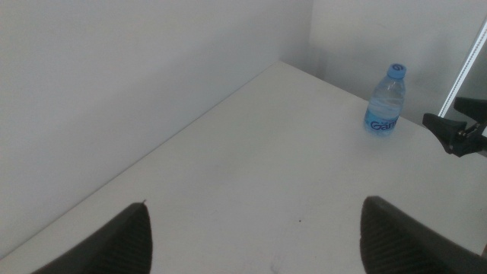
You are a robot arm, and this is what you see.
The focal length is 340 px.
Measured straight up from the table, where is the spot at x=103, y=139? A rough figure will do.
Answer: It's 109 mm up.
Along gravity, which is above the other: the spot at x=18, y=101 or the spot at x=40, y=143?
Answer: It's the spot at x=18, y=101.
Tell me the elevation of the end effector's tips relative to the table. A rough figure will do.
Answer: I'd estimate 463 mm.
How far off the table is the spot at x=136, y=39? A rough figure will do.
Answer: It's 262 mm up.
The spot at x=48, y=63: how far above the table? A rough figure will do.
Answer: Its height is 292 mm.
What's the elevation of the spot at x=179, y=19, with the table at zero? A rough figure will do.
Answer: It's 255 mm up.
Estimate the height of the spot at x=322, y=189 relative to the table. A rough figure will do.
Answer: Its height is 0 mm.
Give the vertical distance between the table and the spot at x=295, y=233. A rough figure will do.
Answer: It's 0 mm up.
